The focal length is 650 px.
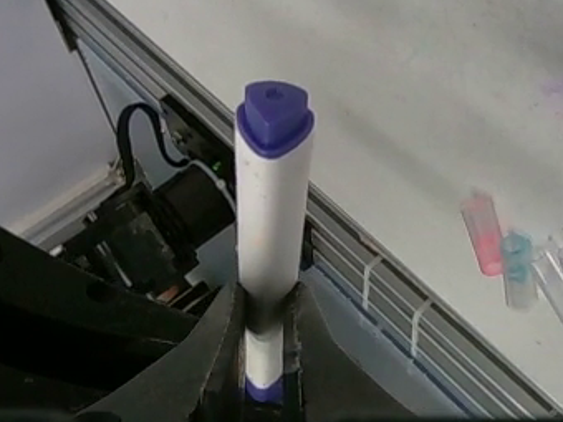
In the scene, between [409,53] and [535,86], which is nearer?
[535,86]

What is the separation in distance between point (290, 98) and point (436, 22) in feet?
0.504

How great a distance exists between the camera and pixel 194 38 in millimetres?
457

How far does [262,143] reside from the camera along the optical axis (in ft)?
0.381

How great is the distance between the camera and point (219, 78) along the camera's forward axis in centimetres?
46.4

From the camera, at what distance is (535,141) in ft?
0.788

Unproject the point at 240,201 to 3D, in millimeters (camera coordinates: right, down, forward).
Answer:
(-8, -2, 129)

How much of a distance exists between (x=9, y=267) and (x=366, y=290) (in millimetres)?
334

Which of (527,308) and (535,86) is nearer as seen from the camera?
(535,86)

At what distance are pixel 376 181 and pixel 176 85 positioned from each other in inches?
10.63

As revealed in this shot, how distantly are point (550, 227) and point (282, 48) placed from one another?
176 mm

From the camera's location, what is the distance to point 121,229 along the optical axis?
1.617ft

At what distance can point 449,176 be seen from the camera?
0.988 feet

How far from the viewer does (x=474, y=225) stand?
1.005 feet

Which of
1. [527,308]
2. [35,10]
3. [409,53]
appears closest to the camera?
[409,53]

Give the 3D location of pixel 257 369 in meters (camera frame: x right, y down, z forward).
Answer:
(-0.006, 0.040, 0.162)

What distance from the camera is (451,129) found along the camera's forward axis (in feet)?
0.917

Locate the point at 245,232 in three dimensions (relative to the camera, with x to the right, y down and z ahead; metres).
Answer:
(-0.007, 0.004, 0.132)

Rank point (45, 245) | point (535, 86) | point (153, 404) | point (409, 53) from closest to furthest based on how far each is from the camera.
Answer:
point (153, 404) < point (535, 86) < point (409, 53) < point (45, 245)

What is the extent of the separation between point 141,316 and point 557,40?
0.512 feet

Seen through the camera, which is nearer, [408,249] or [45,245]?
[408,249]

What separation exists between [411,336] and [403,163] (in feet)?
0.597

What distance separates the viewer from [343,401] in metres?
0.082
